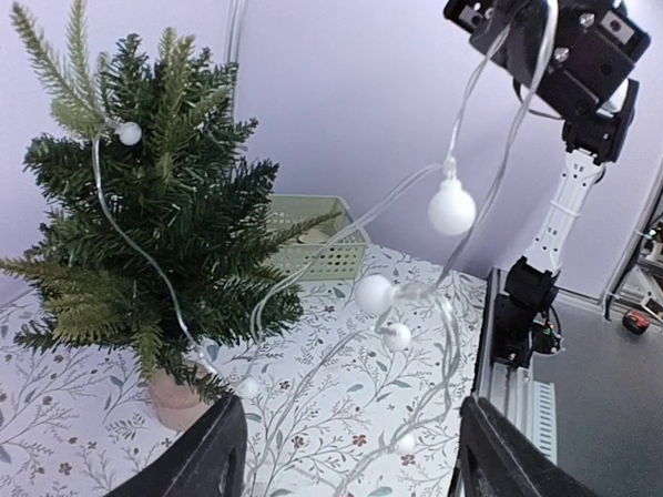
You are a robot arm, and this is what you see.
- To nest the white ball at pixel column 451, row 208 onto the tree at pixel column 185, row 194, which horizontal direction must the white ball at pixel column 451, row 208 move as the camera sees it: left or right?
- Left.
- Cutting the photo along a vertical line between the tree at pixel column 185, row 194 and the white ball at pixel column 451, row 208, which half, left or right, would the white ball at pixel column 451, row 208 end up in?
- Right.
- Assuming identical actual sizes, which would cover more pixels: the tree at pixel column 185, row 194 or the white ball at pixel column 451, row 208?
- The white ball.
